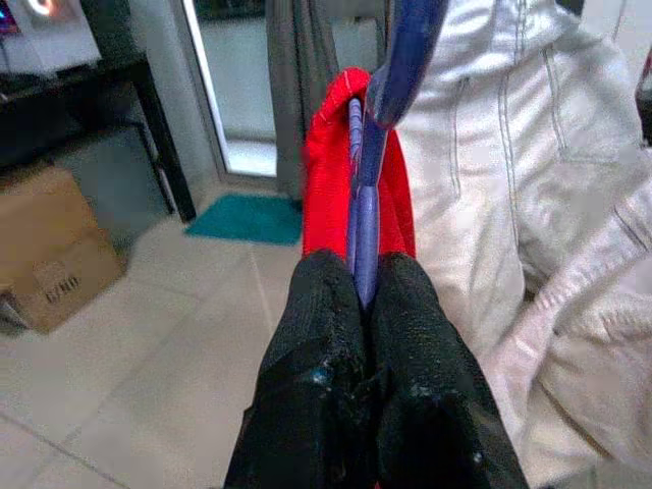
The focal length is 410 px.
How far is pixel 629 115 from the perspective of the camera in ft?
1.59

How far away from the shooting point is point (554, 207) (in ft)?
1.64

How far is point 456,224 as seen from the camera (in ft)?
1.49

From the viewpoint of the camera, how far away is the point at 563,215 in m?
0.50

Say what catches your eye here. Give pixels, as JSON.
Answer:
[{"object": "purple hanger", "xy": [372, 153]}]

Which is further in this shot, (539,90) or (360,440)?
(539,90)

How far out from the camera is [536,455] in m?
0.48

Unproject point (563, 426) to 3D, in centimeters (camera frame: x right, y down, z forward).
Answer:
(28.4, 21.7, 47.2)

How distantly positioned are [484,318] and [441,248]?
0.11m

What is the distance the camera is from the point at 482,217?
464 mm

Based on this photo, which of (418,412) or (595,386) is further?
(595,386)

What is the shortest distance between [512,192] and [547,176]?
2.18 inches

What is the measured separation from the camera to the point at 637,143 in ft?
1.62

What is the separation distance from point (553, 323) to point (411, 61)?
1.107 feet

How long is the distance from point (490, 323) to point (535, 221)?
0.445ft

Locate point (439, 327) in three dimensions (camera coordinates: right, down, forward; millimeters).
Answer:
(19, 14, 67)

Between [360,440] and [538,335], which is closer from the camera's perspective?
[360,440]

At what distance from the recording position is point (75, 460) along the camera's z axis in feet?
3.09
